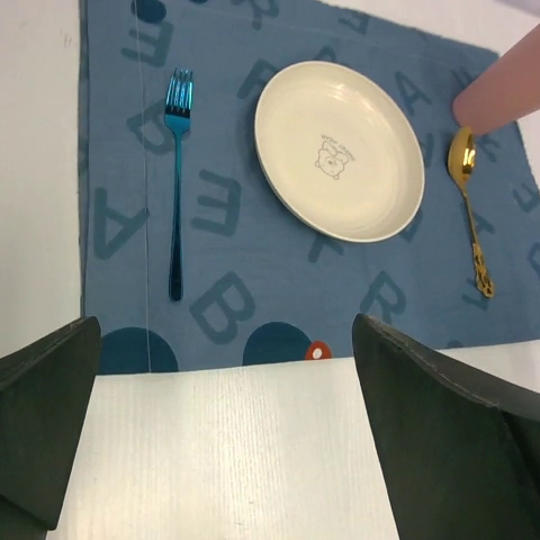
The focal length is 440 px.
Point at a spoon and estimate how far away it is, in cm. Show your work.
Pixel: (461, 152)
Opposite edges: (458, 131), (479, 290)
Size in pixels = √((479 - 458)² + (290 - 131)²) = 160 px
Real size ≈ 18.9 cm
Depth = focal length · real size / size in pixels = 440 · 18.9 / 160 = 52.0 cm
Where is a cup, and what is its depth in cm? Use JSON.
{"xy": [534, 75], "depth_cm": 46.2}
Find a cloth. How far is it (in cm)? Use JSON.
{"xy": [275, 291], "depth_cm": 39.5}
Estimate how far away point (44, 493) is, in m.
0.107
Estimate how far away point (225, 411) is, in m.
0.353
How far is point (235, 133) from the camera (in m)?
0.423
